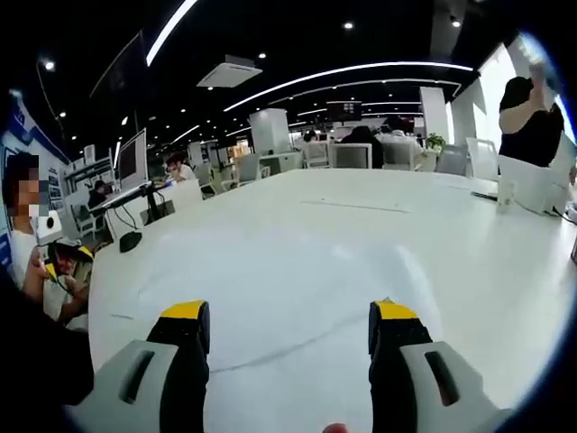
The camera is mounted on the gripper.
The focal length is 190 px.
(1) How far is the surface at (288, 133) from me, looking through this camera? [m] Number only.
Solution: 5.733
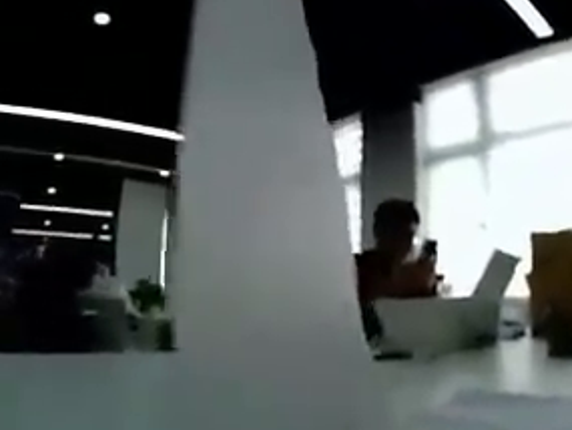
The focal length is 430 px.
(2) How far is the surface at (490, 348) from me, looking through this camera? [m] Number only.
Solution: 1.072
